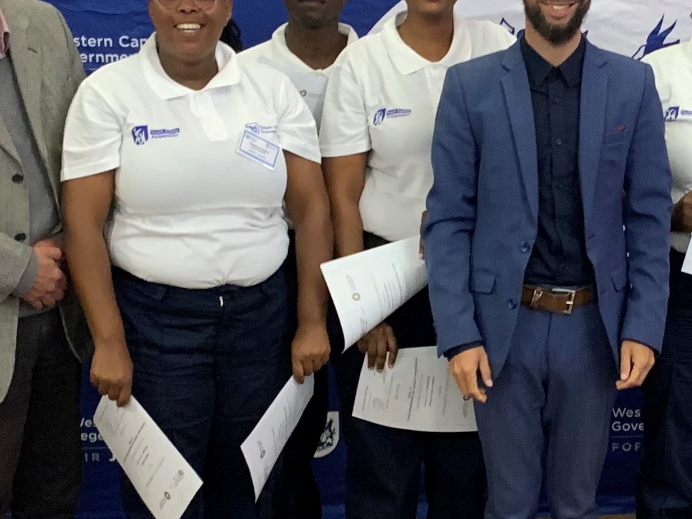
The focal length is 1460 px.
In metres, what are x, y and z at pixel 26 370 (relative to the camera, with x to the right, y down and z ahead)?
(-0.66, 0.23, 3.11)

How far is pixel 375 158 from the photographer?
342cm

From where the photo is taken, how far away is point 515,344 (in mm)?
3109

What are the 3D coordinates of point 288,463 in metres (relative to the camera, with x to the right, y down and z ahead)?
(-0.14, 0.51, 3.66)

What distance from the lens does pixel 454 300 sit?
10.1ft

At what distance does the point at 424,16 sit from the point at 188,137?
0.68m

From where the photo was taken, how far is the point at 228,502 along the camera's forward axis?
3.30 meters

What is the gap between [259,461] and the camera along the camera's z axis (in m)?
3.22

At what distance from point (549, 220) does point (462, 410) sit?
0.55 metres

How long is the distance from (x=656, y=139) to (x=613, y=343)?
1.47 feet

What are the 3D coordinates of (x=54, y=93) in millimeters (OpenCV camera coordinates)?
(-605, -346, 3123)

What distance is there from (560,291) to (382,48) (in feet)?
2.44

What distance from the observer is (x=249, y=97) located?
3.12 m

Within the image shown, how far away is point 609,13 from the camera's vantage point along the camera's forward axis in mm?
4550

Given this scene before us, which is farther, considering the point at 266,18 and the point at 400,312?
the point at 266,18

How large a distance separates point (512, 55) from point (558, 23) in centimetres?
13

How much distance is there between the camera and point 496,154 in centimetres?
305

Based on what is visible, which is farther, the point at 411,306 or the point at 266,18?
the point at 266,18

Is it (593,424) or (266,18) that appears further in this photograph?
(266,18)

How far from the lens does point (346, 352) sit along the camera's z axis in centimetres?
351

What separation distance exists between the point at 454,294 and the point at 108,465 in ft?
6.60
